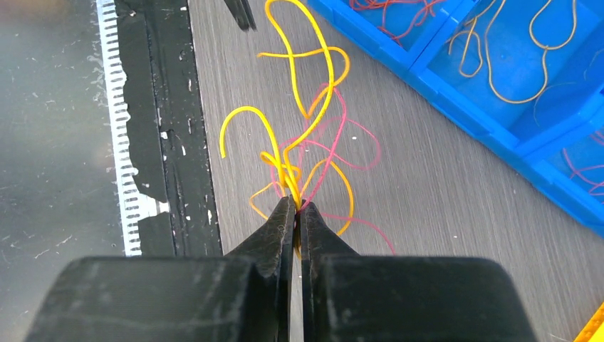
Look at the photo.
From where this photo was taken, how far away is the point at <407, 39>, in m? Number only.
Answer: 0.393
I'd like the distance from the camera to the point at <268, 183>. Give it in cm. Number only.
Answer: 39.7
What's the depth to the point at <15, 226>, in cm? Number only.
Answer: 41.2
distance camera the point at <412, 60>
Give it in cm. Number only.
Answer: 33.1
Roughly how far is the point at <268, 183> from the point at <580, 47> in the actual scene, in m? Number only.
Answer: 0.420
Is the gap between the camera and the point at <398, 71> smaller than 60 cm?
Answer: Yes
